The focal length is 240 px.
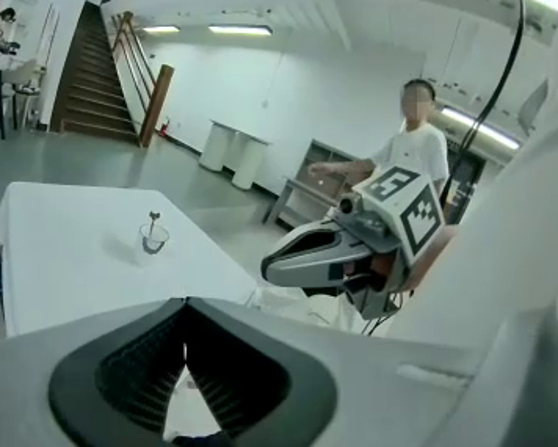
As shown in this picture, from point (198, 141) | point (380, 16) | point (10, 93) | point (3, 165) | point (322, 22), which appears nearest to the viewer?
point (3, 165)

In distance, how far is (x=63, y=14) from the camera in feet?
4.32

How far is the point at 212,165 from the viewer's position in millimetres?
3588

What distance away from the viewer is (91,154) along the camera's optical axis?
1.88 meters

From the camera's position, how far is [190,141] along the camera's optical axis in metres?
4.07

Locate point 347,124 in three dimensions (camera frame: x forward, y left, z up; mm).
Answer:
(3167, -978, 1289)

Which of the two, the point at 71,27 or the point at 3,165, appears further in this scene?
the point at 71,27

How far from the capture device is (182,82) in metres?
3.94

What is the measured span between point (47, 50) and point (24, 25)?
9.833ft

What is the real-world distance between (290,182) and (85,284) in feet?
9.77

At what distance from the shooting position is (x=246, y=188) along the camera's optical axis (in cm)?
349.6

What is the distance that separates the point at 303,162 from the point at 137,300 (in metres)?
3.14

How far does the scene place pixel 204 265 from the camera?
71.1 centimetres

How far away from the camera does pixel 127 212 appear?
707mm

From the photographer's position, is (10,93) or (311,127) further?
(311,127)

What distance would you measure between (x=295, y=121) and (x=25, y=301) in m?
3.60

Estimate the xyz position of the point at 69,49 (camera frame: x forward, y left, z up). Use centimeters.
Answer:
(144.8, 215.6, 192.3)

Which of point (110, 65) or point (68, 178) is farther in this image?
point (110, 65)

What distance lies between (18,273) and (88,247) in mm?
201

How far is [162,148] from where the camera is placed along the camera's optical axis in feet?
11.14

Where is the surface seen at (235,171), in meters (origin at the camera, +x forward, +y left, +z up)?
(3.784, 0.677, 0.842)

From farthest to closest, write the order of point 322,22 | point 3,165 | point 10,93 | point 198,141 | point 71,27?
point 198,141, point 322,22, point 71,27, point 10,93, point 3,165

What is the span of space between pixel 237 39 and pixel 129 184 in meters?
3.45
